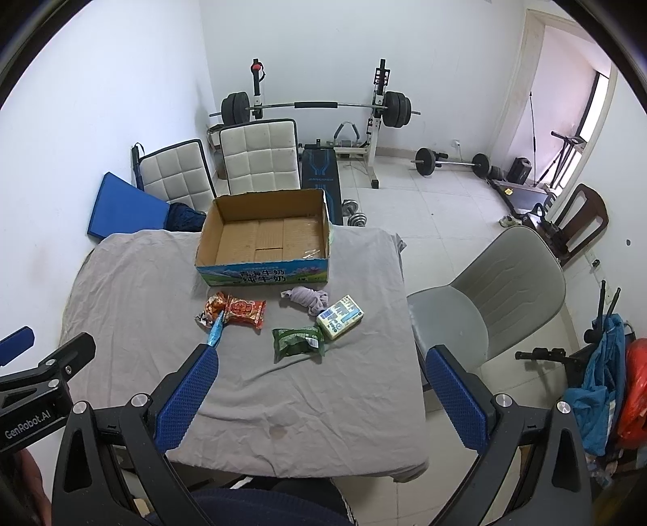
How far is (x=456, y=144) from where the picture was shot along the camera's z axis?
2.15 m

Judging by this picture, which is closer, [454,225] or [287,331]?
[287,331]

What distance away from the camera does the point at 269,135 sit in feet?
3.55

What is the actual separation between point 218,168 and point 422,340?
7.304 ft

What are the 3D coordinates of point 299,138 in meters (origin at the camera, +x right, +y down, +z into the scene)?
(-0.190, -1.288, 2.089)

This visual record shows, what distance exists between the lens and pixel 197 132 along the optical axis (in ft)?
5.12

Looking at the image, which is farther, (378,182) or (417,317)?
(378,182)

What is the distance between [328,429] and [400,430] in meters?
0.16

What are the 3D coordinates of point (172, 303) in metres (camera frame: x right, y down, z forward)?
(-0.414, 0.077, 0.611)

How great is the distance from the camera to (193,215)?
116.2 centimetres

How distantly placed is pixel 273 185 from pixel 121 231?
832 millimetres

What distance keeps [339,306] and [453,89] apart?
2.42 metres

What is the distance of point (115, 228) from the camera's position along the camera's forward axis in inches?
31.15

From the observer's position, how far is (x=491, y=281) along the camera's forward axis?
842 mm

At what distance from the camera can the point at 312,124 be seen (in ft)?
6.45

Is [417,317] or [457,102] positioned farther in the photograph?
[457,102]

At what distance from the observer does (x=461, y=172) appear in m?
2.34

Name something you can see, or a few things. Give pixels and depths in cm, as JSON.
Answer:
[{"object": "grey-clothed table", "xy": [344, 405], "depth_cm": 48.8}, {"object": "red snack packet", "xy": [245, 312], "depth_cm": 59.3}, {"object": "orange packet", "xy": [210, 310], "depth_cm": 58.3}, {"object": "green packet", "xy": [297, 342], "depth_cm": 55.0}, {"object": "grey chair", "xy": [497, 300], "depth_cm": 81.7}, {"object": "pale tissue pack", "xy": [340, 318], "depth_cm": 57.6}]
